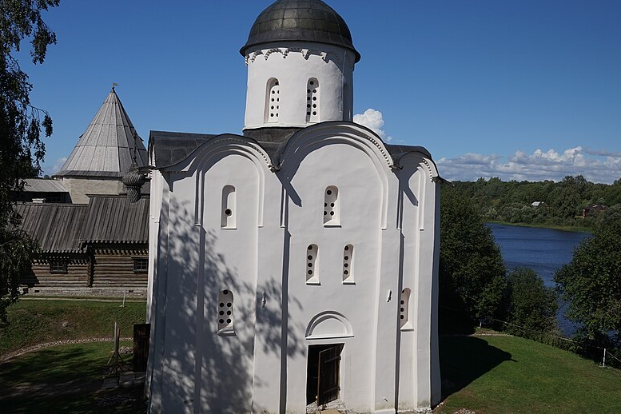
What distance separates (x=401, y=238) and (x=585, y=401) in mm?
6423

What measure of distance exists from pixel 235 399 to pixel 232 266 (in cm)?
263

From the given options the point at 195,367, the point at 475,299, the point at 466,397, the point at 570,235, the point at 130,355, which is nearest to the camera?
the point at 195,367

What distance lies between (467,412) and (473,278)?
12462 millimetres

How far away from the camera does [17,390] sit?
13818 mm

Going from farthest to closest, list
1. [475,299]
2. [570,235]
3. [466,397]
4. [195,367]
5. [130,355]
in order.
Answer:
[570,235] → [475,299] → [130,355] → [466,397] → [195,367]

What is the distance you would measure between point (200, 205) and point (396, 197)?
4.15 m

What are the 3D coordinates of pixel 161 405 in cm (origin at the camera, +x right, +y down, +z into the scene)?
(-285, 380, 1125)

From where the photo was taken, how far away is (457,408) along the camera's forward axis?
42.1ft

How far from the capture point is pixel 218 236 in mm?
11547

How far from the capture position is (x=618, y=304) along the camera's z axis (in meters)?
19.0

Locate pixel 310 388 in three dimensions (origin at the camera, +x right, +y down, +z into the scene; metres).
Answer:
(0.01, 3.82, 12.19)

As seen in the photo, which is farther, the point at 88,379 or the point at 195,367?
the point at 88,379

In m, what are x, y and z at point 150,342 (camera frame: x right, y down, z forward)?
(-3.23, 2.74, 11.87)

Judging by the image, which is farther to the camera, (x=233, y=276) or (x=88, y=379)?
(x=88, y=379)

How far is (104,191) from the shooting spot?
28.8 meters

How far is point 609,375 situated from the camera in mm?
16760

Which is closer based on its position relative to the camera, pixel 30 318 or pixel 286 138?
pixel 286 138

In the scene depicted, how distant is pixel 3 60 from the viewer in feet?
29.2

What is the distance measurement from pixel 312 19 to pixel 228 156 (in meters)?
4.25

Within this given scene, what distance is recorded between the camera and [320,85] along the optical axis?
13.5 meters

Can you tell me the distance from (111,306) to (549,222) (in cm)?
6736

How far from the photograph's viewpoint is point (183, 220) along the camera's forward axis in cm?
1137
